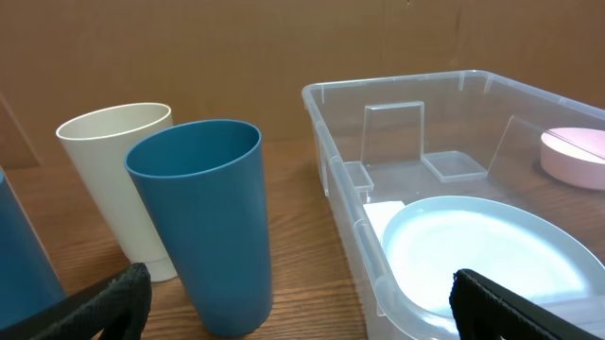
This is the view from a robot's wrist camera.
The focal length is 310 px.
closest to end effector among the container at 425,136 and the dark cup at 206,216: the dark cup
